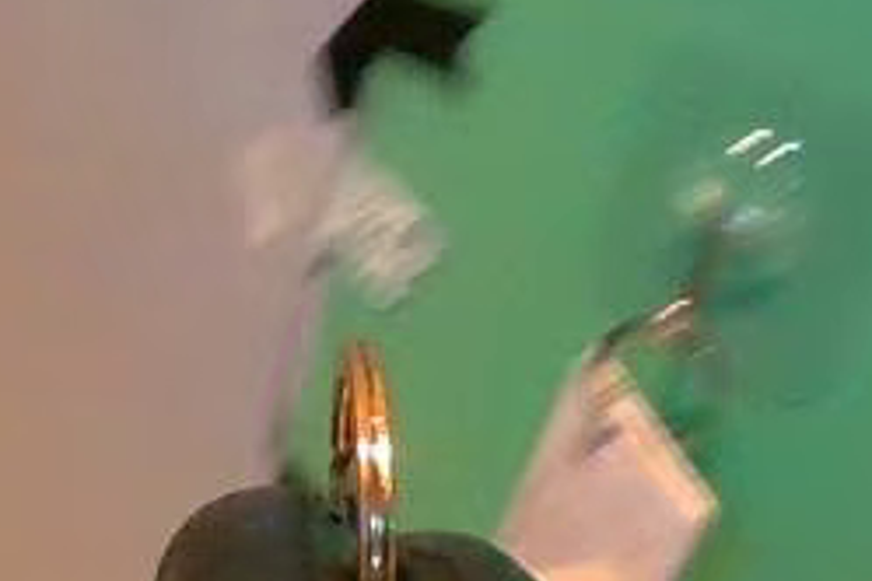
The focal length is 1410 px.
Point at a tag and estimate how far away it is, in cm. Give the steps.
Location: (614, 509)
Edge pixels: (533, 457), (688, 558)
Apparent span = √((688 − 533)² + (558 − 457)²) = 185 px
Physical span ≈ 3.2 cm
Distance from the camera = focal length × physical span ÷ apparent span = 1410 × 3.2 ÷ 185 = 24.4 cm
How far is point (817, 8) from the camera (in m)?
0.192
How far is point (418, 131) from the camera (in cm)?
25.5
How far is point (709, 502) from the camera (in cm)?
21.9
